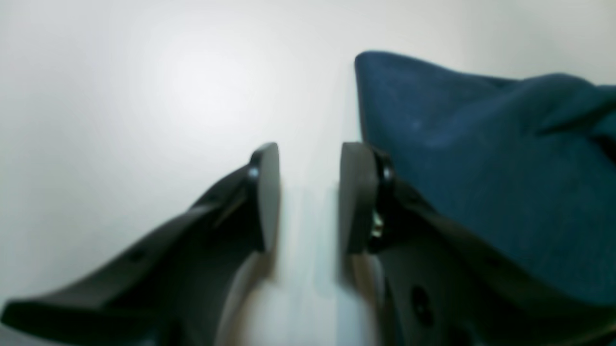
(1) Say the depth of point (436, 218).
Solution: It's roughly 70 millimetres from the lens.
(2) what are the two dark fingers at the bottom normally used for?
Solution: they're used for gripping and picking things up.
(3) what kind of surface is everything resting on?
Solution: a plain, smooth white surface
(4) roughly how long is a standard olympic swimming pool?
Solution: 50 meters
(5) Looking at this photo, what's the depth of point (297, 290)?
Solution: 123 millimetres.
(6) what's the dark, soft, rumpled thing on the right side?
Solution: a piece of dark fabric
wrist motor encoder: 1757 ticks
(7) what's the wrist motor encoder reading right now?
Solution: the wrist motor encoder reads 1757 ticks.
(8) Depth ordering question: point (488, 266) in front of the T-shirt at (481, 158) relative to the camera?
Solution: yes
